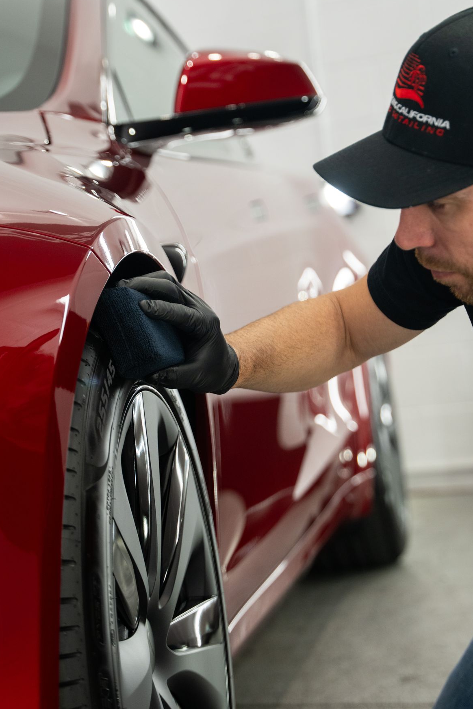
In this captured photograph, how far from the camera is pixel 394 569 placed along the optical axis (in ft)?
10.3

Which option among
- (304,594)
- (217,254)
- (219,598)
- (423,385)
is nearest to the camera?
(219,598)

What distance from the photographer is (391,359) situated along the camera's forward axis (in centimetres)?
459

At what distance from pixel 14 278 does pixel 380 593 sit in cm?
221

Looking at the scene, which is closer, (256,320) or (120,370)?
(120,370)

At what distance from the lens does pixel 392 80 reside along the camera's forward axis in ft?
14.5

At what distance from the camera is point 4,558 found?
2.65 ft

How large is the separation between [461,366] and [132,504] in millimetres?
3573

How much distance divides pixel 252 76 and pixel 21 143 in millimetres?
626

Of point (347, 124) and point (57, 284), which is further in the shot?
point (347, 124)

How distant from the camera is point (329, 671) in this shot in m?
2.31

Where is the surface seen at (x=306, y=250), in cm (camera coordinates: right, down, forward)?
(14, -21, 215)

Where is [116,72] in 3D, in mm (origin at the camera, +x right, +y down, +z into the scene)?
(-190, -448, 1700)

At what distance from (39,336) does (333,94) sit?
3.86 metres

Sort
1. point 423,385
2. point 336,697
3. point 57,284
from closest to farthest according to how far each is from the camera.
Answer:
point 57,284 → point 336,697 → point 423,385

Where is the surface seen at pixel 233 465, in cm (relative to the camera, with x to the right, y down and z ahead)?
(0, 15, 146)

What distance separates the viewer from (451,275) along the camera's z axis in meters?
1.35

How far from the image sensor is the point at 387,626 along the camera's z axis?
8.48 feet

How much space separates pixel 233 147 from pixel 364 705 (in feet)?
3.75

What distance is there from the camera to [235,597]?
1.48 m

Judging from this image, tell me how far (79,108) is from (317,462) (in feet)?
2.71

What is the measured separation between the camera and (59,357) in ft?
2.82

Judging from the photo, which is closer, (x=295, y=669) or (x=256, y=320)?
(x=256, y=320)
